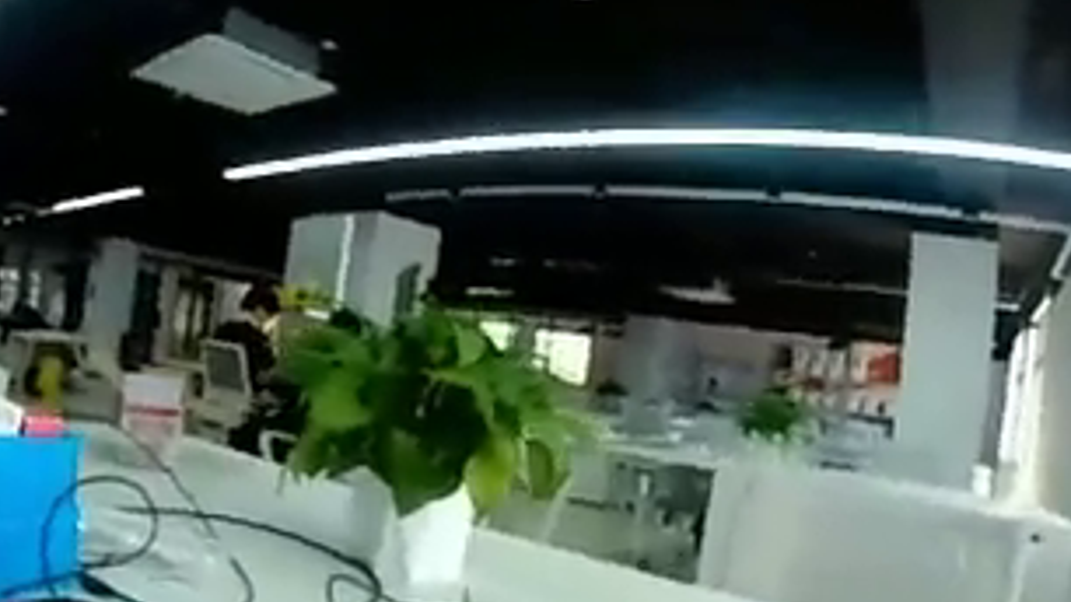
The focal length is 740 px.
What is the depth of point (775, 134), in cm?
350.6
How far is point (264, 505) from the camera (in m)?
1.089
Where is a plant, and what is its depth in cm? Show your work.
Pixel: (418, 404)
Edge pixels: (306, 407), (561, 407)
Size in the image = 561 - 306 = 255 px
Actual size ~ 27.6 cm
Depth = focal length * actual size / size in the image = 740 * 27.6 / 255 = 80.1 cm
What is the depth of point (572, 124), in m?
4.089
